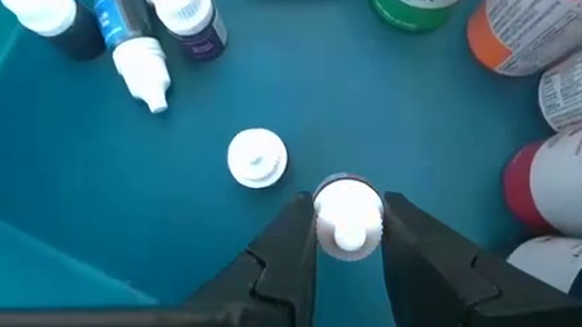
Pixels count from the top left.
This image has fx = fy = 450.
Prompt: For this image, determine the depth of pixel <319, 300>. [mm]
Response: Approx. 164mm

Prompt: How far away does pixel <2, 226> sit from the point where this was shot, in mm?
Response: Approx. 170mm

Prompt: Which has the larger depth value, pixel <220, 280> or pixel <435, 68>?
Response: Pixel <435, 68>

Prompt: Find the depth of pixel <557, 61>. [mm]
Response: Approx. 163mm

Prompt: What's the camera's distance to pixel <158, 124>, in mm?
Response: Approx. 173mm

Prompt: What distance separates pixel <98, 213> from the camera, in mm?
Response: Approx. 170mm

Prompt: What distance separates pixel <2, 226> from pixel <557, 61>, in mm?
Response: Approx. 218mm

